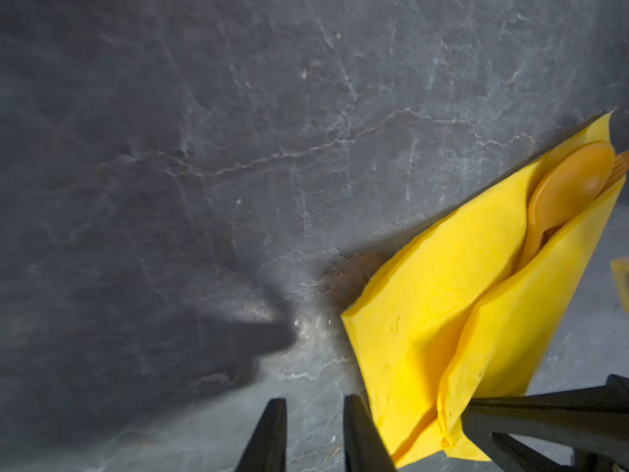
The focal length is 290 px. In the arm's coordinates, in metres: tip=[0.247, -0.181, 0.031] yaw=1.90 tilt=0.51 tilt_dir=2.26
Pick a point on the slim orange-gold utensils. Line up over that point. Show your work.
Slim orange-gold utensils: pixel (537, 230)
Going straight down, the gripper lands at: (282, 378)
Gap right in the image: about 0.138 m
Gap up in the image: about 0.043 m
Image right, in the arm's axes = (cos(yaw), sin(yaw)) = (cos(1.90), sin(1.90)) = (-0.323, 0.946)
Image up, in the arm's axes = (-sin(yaw), cos(yaw)) = (-0.946, -0.323)
Move = gap right * image right + gap up * image up = 0.138 * (-0.323, 0.946) + 0.043 * (-0.946, -0.323) = (-0.085, 0.117) m
New position = tip + move = (0.247, -0.181) + (-0.085, 0.117) = (0.162, -0.064) m
Length of the move = sqrt((-0.085)^2 + 0.117^2) = 0.145 m
Lined up before the move (within 0.02 m)? 0.145 >= 0.02, so no
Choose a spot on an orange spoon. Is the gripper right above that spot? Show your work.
Orange spoon: pixel (567, 181)
Going straight down, the gripper lands at: (282, 378)
Gap right in the image: about 0.146 m
Gap up in the image: about 0.066 m
Image right, in the arm's axes = (cos(yaw), sin(yaw)) = (cos(1.90), sin(1.90)) = (-0.323, 0.946)
Image up, in the arm's axes = (-sin(yaw), cos(yaw)) = (-0.946, -0.323)
Move = gap right * image right + gap up * image up = 0.146 * (-0.323, 0.946) + 0.066 * (-0.946, -0.323) = (-0.110, 0.117) m
New position = tip + move = (0.247, -0.181) + (-0.110, 0.117) = (0.137, -0.064) m
Length of the move = sqrt((-0.110)^2 + 0.117^2) = 0.161 m
Lined up (within 0.02 m)? 0.161 >= 0.02, so no
